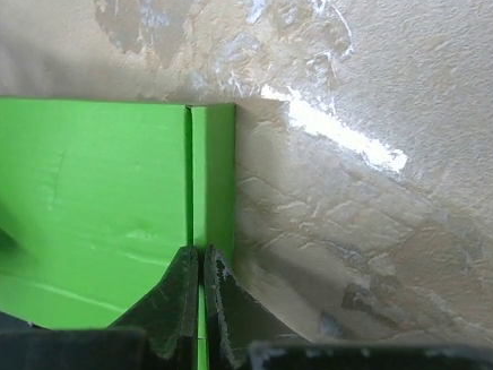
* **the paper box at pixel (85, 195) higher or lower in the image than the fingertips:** higher
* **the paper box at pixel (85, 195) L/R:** left
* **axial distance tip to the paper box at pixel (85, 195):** 0.028 m
